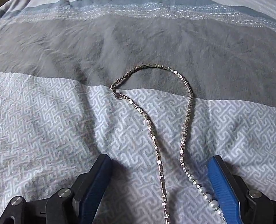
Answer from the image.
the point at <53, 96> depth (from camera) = 5.5 in.
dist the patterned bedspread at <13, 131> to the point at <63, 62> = 3.5 in.
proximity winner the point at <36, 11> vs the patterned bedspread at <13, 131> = The patterned bedspread at <13, 131>.
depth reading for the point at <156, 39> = 7.2 in.
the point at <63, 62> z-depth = 6.7 in.
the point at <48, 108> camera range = 5.1 in.
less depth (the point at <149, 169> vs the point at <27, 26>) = The point at <149, 169>.
